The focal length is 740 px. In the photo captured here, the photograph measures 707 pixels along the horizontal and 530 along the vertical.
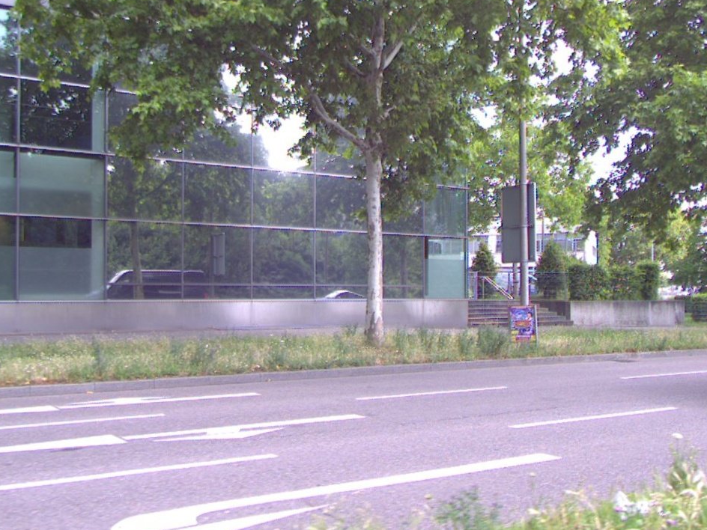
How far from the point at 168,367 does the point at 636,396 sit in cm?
742

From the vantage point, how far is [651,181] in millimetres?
28260

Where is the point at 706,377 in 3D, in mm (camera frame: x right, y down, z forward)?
(6071, 1881, 13243)

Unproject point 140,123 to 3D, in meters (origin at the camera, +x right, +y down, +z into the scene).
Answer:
(-8.12, -5.14, 27.55)

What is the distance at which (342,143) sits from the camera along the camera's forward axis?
21.6 m

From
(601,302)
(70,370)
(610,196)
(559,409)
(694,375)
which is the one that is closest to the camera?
(559,409)

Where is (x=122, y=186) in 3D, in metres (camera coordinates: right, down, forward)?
(-11.63, -3.79, 36.28)

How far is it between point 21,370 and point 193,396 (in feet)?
10.2

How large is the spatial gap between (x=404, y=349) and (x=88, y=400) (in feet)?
26.0

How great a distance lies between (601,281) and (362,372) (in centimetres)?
2518

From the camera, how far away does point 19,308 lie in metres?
21.1

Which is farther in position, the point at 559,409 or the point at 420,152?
the point at 420,152

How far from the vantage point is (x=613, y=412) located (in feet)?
29.7

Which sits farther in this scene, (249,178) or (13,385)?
(249,178)

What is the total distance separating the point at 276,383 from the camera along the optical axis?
484 inches

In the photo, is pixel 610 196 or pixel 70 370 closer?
pixel 70 370

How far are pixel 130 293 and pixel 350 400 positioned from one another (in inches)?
593

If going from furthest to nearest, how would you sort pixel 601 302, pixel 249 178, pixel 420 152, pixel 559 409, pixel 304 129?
pixel 601 302 > pixel 249 178 > pixel 304 129 > pixel 420 152 > pixel 559 409

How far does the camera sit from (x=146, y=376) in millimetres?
12151

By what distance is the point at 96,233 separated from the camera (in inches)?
1416

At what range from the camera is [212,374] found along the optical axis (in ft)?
42.1

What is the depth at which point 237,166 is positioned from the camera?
30384 millimetres

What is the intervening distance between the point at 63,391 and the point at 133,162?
738 inches
